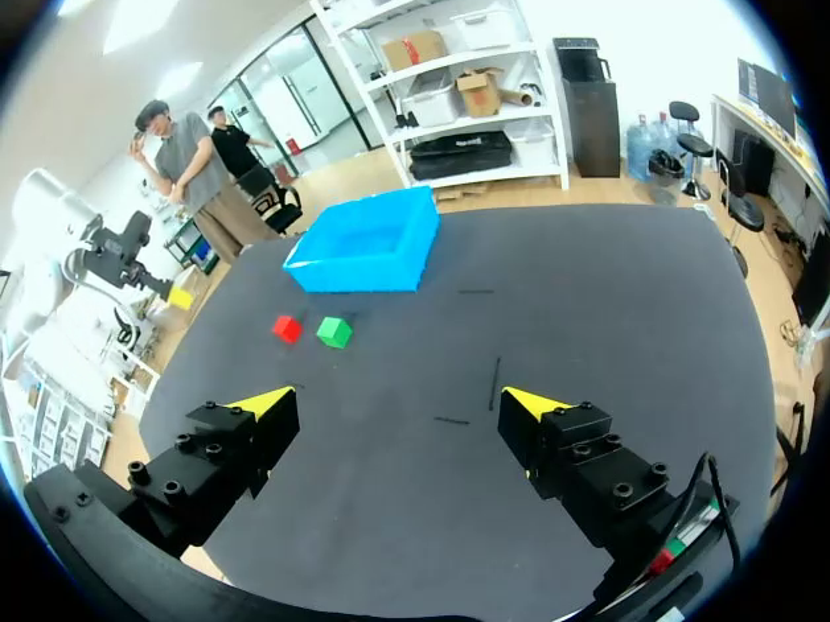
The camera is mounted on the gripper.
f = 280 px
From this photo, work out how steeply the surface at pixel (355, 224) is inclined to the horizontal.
85 degrees
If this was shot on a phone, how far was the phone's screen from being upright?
46 degrees
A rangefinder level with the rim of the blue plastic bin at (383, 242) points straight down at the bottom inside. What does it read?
7.1 cm
